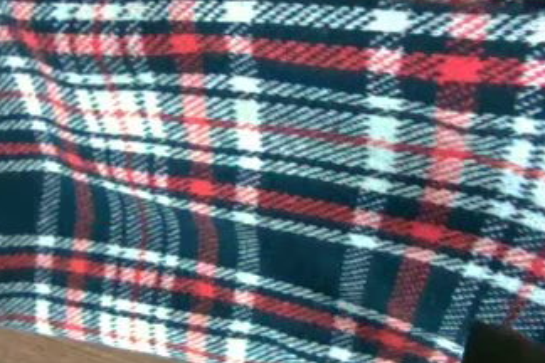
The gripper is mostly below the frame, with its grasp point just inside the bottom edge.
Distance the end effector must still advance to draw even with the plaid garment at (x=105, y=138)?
That'd be 0.053 m.
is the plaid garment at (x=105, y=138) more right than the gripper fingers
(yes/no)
No.
